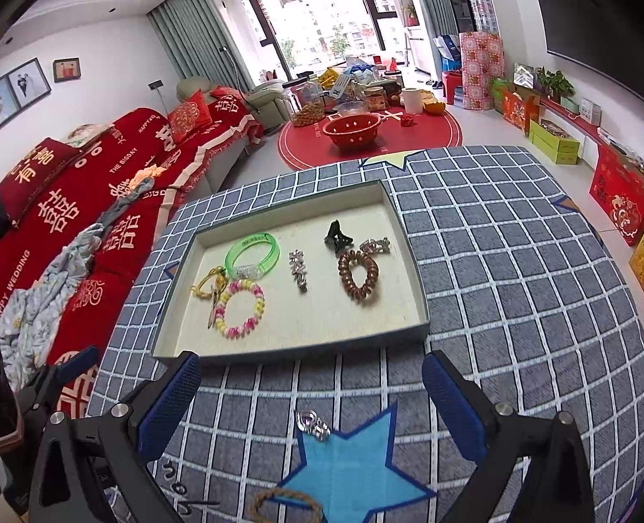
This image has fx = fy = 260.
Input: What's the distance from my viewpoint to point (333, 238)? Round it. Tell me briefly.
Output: Close to 29 cm.
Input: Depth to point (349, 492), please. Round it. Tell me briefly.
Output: 14 cm or so.
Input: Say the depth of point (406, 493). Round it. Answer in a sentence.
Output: I'd say 13 cm.
